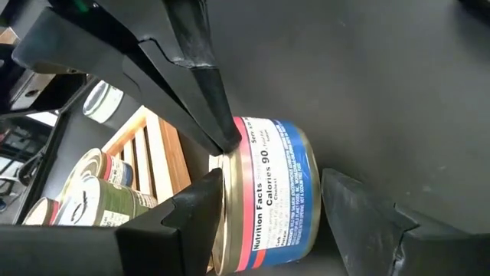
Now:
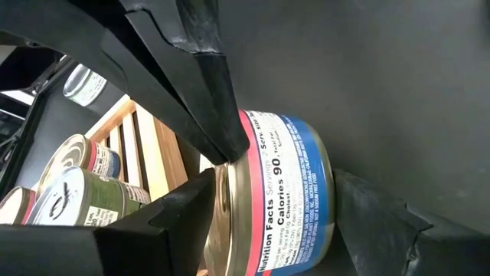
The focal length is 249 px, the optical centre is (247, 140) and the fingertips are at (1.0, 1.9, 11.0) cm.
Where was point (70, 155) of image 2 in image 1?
[89, 167]
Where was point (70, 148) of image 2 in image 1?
[89, 161]
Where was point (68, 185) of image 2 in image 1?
[86, 193]
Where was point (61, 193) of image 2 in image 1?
[81, 200]
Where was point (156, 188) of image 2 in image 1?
[163, 194]
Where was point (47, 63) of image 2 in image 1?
[76, 86]
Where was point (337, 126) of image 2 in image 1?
[325, 131]
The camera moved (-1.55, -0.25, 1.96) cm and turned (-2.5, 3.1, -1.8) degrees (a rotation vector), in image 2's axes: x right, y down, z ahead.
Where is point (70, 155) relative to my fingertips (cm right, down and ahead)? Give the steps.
Match in image 1: (89, 167)
Lens distortion: small
With the camera's turn undone = (89, 167) rotated by (2.5, -3.1, 1.8) degrees = (69, 151)
Disparity in y = 151 - 155 = -4 px, too small to triangulate
Depth by eye ~ 26.7 cm
Right of the camera ~ -19.2 cm
Down from the camera ~ 1.6 cm
From the fingertips = (right, down, depth) - fingertips = (-19.2, 1.6, 26.7) - (1.0, 1.9, 11.0) = (-20.2, -0.3, 15.7) cm
Would the fingertips close on that exact spot? no
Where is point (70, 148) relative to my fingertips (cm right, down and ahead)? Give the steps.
Match in image 1: (89, 161)
Lens distortion: small
With the camera's turn undone = (89, 161) rotated by (2.5, -3.1, 1.8) degrees = (69, 145)
Disparity in y = 145 - 148 = -3 px, too small to triangulate
Depth by eye ~ 27.1 cm
Right of the camera ~ -19.5 cm
Down from the camera ~ 0.9 cm
From the fingertips = (right, down, depth) - fingertips = (-19.5, 0.9, 27.1) - (1.0, 1.9, 11.0) = (-20.5, -1.0, 16.1) cm
Would the fingertips close on that exact spot? no
